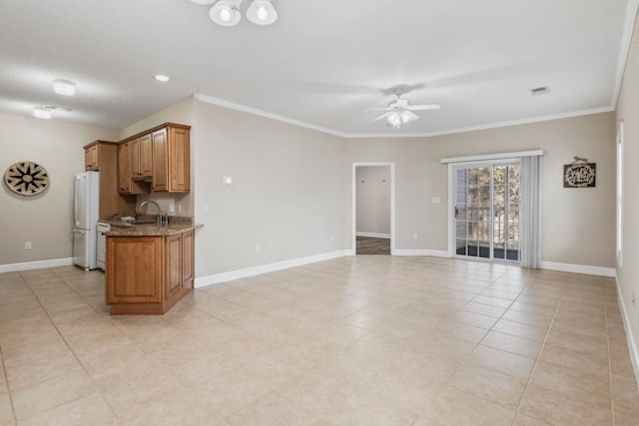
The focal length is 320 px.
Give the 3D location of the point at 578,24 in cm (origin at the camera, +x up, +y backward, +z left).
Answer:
(164, -288, -224)

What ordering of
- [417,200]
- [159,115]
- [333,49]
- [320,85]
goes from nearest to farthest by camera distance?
[333,49], [320,85], [159,115], [417,200]

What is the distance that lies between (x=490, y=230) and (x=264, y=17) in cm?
614

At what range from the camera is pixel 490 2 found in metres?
2.54

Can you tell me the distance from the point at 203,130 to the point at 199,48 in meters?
1.60

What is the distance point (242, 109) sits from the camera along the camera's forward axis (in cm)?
511

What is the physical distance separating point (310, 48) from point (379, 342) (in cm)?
287

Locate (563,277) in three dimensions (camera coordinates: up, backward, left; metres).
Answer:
(-1.02, -5.35, -3.87)

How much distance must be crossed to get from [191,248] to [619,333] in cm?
482

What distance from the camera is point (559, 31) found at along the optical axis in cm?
300

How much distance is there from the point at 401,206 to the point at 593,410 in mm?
5545

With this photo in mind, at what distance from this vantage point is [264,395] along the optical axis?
2105 mm

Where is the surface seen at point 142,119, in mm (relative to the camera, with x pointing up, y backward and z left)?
(1704, -5739, 3233)

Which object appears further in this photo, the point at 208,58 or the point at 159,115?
the point at 159,115

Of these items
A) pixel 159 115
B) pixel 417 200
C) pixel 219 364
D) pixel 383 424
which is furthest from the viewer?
pixel 417 200

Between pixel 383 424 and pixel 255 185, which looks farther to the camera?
pixel 255 185

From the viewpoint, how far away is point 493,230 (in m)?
6.62

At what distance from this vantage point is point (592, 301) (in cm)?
411

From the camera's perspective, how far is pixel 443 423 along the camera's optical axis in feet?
6.16

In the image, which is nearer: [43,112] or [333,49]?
[333,49]

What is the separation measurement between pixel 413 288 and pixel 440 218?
2993 mm

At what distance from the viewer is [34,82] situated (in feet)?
13.2

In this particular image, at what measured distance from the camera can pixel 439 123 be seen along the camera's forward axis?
6.34 meters
